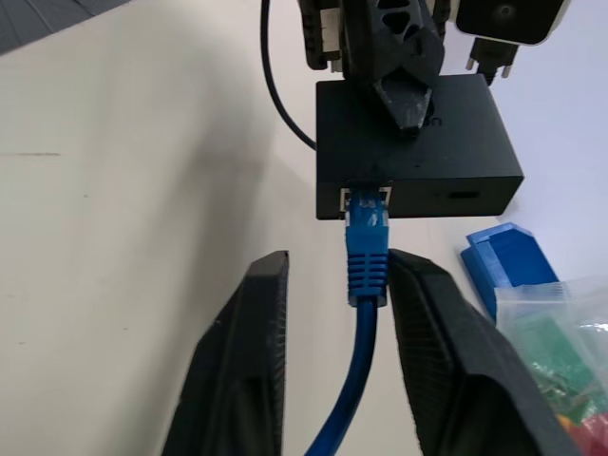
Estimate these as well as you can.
what is distance of the surface at <456, 105> to the camera
Measure in cm. Around 12.1 centimeters.
Of the surface at <366, 173> and the surface at <105, 122>, which lies nearer to the camera? The surface at <366, 173>.
What depth would a depth sensor at the camera report for the surface at <171, 238> (cm)? Around 19.0 centimeters.
Let me know the depth of the surface at <305, 21>. Measure in cm. Around 16.1 centimeters.
From this vantage point, how far off is the surface at <118, 115> (cm)? Around 20.4 centimeters.
